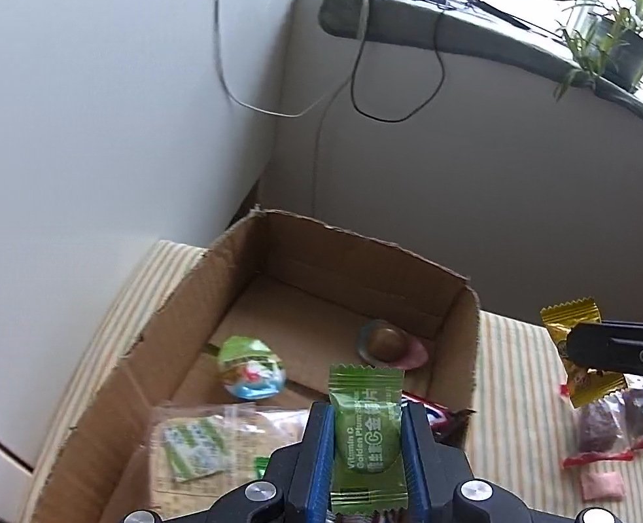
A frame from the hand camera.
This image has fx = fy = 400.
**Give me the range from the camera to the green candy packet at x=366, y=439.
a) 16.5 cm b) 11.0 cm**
b

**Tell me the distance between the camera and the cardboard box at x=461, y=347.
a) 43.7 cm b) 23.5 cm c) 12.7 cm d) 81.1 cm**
b

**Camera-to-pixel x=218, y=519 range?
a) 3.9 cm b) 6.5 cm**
b

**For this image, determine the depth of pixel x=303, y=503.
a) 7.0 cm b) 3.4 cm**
a

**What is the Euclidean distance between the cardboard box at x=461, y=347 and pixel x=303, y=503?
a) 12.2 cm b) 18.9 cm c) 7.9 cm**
b

